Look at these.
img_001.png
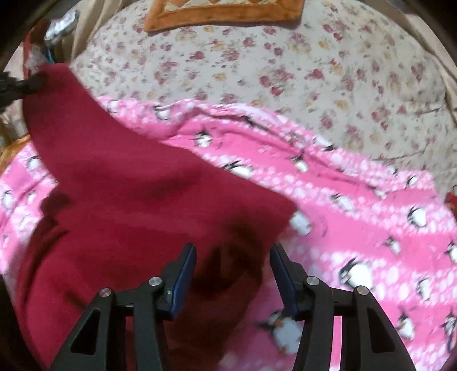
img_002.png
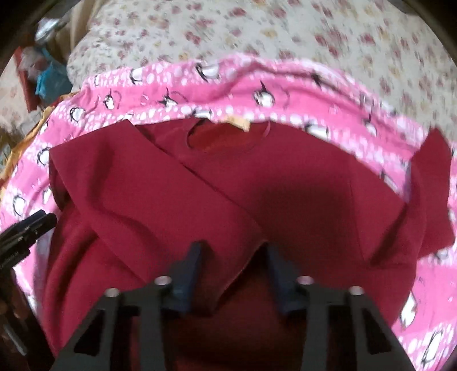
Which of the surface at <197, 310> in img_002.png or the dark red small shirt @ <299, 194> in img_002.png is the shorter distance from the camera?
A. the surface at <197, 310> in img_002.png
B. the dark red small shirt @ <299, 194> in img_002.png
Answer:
A.
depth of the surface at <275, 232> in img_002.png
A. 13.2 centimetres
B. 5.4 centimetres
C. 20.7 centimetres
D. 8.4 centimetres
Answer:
A.
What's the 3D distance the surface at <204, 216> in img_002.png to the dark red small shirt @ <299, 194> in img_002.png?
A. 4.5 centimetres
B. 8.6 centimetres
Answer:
B.
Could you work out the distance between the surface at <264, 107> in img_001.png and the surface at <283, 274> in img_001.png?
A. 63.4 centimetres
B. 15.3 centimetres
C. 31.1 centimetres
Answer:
C.
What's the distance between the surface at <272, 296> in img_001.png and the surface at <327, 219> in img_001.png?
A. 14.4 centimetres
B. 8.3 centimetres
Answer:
A.
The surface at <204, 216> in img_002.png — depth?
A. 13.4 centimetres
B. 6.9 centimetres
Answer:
A.
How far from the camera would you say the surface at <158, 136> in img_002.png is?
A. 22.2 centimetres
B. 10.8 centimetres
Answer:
A.
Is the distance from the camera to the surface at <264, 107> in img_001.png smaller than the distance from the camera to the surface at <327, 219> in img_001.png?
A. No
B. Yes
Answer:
A.
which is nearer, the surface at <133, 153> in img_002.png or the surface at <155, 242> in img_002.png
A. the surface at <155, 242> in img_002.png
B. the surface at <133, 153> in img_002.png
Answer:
A.
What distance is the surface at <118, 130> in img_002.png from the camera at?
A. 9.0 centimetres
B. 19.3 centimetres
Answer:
B.
